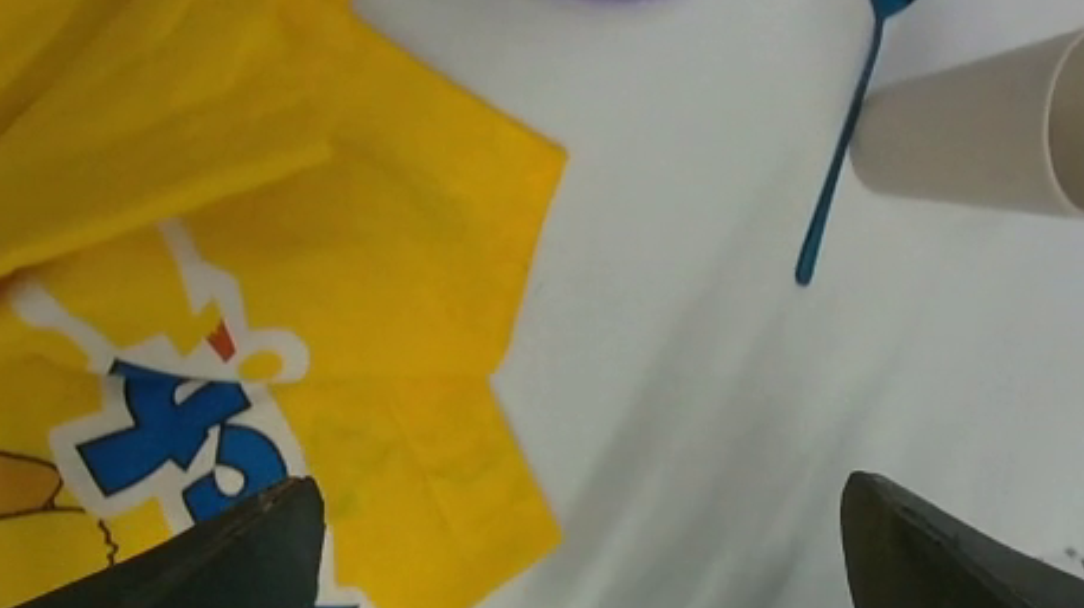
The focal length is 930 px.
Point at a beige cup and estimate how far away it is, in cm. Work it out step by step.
Location: (1042, 126)
Edges: (1003, 53), (1003, 207)
Span in pixels = 207 - 53 = 154 px
Physical span ≈ 7.1 cm
Depth = focal length * physical span / span in pixels = 930 * 7.1 / 154 = 42.9 cm
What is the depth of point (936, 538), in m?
0.11
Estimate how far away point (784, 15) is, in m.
0.48
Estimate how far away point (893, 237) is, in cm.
54.2
